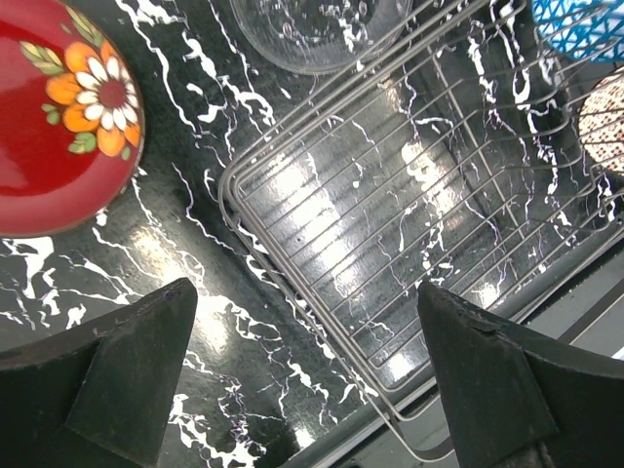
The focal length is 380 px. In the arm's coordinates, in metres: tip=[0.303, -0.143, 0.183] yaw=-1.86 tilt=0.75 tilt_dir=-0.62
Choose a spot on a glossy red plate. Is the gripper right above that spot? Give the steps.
Glossy red plate: at (49, 128)
Where the gripper would land: (250, 227)
Offset right in the picture ≈ -0.136 m
Offset up in the picture ≈ 0.073 m
Picture right, in the arm's axes = (cos(yaw), sin(yaw)) = (cos(-1.86), sin(-1.86)) = (-0.285, -0.958)
Picture up, in the arm's axes = (-sin(yaw), cos(yaw)) = (0.958, -0.285)
Move = offset right × picture right + offset up × picture up = -0.136 × (-0.285, -0.958) + 0.073 × (0.958, -0.285) = (0.109, 0.109) m
New position = tip + move = (0.303, -0.143) + (0.109, 0.109) = (0.412, -0.034) m
Length of the move = √(0.109² + 0.109²) = 0.154 m
Lined up (within 0.02 m)? 0.154 ≥ 0.02, so no
